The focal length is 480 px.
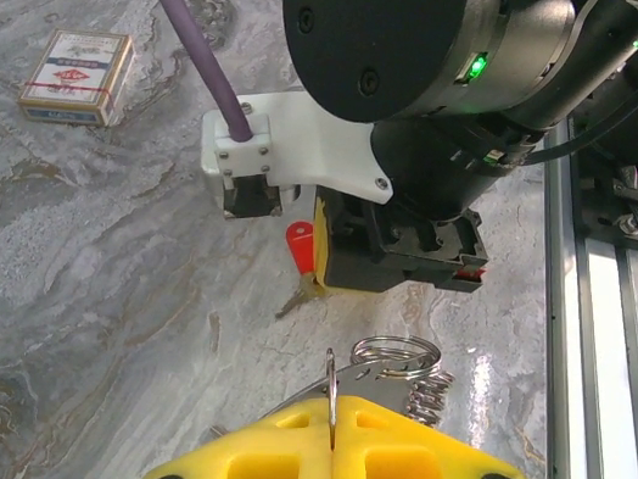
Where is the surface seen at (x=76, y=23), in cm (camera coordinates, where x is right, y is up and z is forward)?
(-21.2, 18.8, 41.7)

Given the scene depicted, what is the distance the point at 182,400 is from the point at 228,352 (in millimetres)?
35

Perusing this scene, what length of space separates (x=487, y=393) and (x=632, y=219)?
178 mm

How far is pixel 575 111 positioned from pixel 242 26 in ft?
0.988

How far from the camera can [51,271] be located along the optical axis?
11.31 inches

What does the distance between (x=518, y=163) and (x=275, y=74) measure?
26.9cm

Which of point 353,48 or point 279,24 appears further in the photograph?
point 279,24

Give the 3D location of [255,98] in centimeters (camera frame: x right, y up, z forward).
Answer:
(-2.6, 5.8, 19.7)

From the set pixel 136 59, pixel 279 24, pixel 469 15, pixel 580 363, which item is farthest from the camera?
pixel 279 24

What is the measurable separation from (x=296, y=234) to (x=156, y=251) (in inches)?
3.59

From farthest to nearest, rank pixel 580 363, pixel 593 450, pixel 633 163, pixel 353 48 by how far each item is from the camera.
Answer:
pixel 633 163 → pixel 580 363 → pixel 593 450 → pixel 353 48

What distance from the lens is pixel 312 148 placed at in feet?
0.621

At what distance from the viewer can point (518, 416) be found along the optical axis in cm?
26.5

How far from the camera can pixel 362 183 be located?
192 millimetres

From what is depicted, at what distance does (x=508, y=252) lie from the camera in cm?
32.7

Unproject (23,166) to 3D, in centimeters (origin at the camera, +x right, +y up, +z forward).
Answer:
(-20.3, 5.0, 32.8)

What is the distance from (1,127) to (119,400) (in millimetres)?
228

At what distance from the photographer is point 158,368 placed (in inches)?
10.30

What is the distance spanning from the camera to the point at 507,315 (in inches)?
11.83

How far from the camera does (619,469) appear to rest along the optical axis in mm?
255

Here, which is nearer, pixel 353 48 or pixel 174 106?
pixel 353 48

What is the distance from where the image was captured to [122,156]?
34.1 centimetres

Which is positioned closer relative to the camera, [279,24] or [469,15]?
[469,15]
